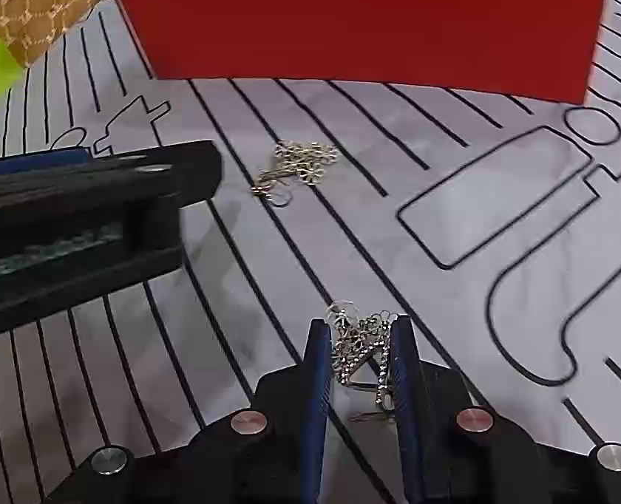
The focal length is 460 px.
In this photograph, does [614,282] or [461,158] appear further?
[461,158]

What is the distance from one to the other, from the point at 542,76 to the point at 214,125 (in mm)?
147

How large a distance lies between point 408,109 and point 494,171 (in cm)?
4.8

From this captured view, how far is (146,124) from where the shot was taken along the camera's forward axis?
22.2 cm

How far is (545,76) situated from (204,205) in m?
0.149

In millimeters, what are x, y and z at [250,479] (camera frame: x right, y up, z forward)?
(-11, -38, 69)

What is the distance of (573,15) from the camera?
131 mm

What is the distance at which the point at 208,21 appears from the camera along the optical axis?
7.65 inches

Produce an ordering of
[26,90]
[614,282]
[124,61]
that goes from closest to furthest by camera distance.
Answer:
1. [614,282]
2. [124,61]
3. [26,90]

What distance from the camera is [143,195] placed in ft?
0.253

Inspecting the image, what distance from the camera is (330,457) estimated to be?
12.1 centimetres

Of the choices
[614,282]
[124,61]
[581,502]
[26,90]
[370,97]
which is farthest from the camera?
[26,90]

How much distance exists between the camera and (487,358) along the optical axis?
0.408 feet

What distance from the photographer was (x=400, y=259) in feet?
0.484

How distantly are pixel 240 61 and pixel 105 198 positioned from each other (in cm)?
16.3

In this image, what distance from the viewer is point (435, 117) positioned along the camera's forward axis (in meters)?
0.176

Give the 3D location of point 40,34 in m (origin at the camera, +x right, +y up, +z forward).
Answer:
(-0.295, 0.221, 0.385)

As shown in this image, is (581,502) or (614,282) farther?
(614,282)

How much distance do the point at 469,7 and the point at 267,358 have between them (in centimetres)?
14.4

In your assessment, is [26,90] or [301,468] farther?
[26,90]

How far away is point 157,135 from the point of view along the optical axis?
21.4 centimetres

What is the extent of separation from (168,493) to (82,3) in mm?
472

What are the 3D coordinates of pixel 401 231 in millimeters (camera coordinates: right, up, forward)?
(31, 7, 153)
